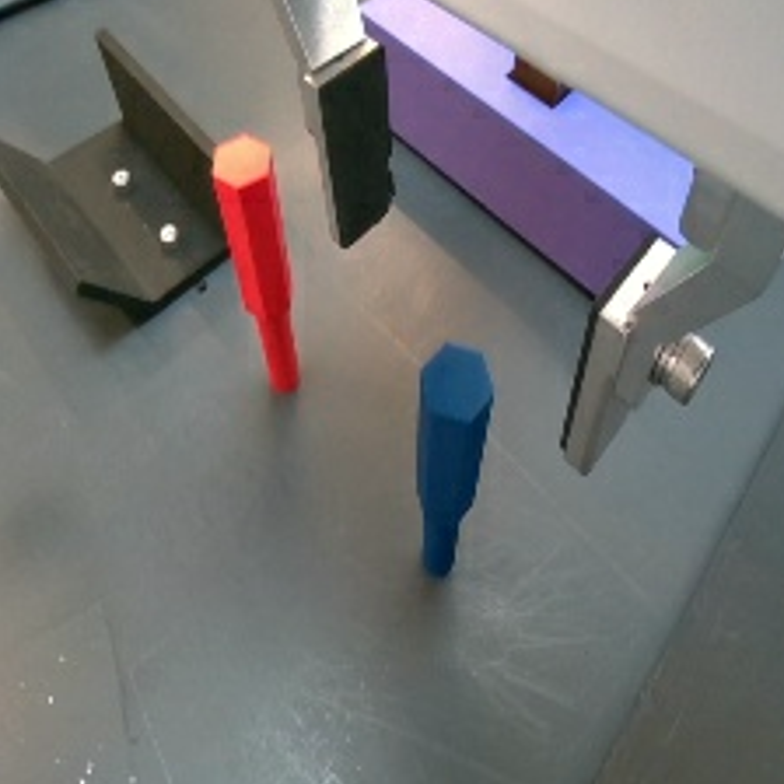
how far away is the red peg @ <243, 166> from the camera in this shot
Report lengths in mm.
~197 millimeters
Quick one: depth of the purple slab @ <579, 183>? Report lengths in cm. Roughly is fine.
~28 centimeters
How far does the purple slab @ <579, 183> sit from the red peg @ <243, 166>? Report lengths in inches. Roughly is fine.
~7 inches
